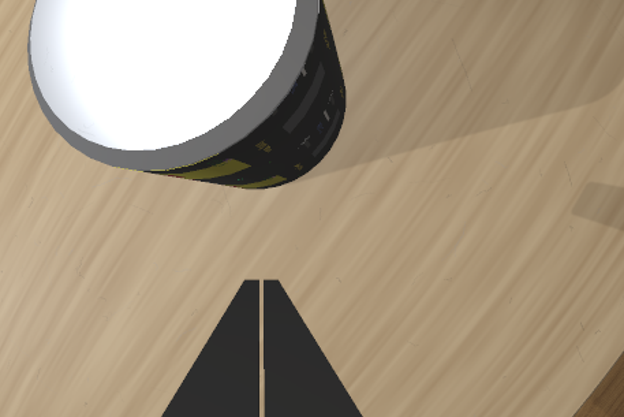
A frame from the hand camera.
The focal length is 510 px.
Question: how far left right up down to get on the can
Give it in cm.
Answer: 1.5 left, 5.4 up

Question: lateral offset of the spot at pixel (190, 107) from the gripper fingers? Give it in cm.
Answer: 1.4 left

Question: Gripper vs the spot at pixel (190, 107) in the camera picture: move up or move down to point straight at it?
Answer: up

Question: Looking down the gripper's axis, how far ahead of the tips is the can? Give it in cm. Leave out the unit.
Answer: 1.4

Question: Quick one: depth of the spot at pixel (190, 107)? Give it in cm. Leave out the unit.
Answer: 10.3

